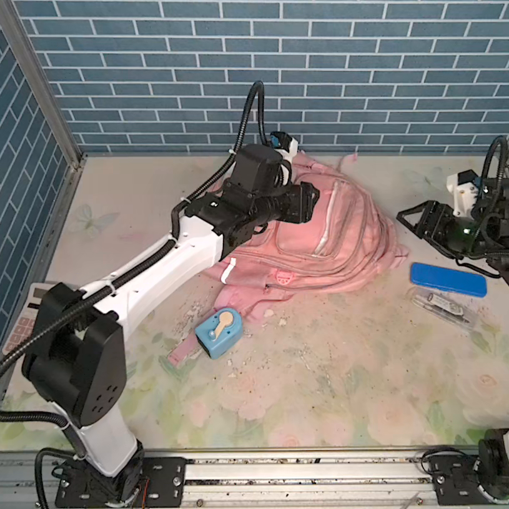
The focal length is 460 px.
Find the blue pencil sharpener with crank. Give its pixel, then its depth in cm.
(222, 330), 84.7 cm
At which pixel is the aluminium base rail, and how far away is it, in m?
(340, 506), 0.736 m
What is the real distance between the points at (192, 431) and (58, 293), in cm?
46.5
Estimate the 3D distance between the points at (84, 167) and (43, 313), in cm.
83.1
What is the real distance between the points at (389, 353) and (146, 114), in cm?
79.9
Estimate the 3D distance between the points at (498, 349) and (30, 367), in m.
0.825
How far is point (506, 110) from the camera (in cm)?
117.3
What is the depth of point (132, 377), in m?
0.870
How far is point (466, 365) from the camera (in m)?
0.888
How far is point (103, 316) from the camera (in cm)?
45.7
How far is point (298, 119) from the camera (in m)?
1.187
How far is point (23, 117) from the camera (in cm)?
103.2
